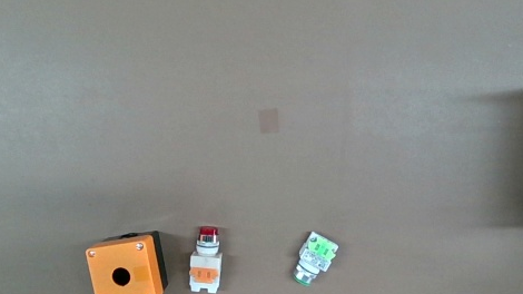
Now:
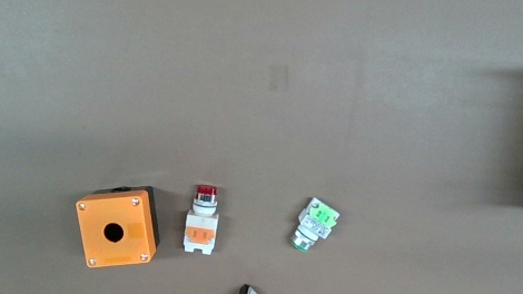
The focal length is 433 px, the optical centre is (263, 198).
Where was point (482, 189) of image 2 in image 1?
[482, 212]
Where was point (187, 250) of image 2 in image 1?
[193, 289]
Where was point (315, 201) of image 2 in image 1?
[313, 235]
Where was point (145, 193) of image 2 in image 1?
[149, 237]
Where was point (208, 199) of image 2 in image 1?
[210, 240]
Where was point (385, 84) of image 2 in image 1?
[372, 117]
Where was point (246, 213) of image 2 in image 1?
[248, 251]
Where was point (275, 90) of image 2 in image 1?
[267, 133]
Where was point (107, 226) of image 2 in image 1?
[115, 271]
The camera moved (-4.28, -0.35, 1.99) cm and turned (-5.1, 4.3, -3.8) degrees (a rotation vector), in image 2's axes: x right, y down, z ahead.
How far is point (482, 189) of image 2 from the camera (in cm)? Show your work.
Match in image 1: (482, 212)
Lens distortion: small
Without the rotation = (482, 212) rotated by (5.1, -4.3, 3.8) degrees = (442, 187)
Parallax in x = 442 - 482 = -40 px
Pixels from centre = 442 - 263 = 179 px
Depth = (focal length * move right - pixels from centre * move ahead) / parallax = (433 * (-4.28) - 179 * 1.99) / (-40) = (-1853.24 - 356.21) / (-40) = -2209.45 / (-40) = 55.2 cm
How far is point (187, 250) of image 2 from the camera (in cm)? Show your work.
Match in image 1: (193, 289)
Lens distortion: small
Without the rotation = (193, 289) rotated by (5.1, -4.3, 3.8) degrees = (156, 245)
Parallax in x = 156 - 187 = -31 px
Pixels from centre = 156 - 263 = -107 px
Depth = (focal length * move right - pixels from centre * move ahead) / parallax = (433 * (-4.28) - (-107) * 1.99) / (-31) = (-1853.24 - (-212.93)) / (-31) = -1640.31 / (-31) = 52.9 cm
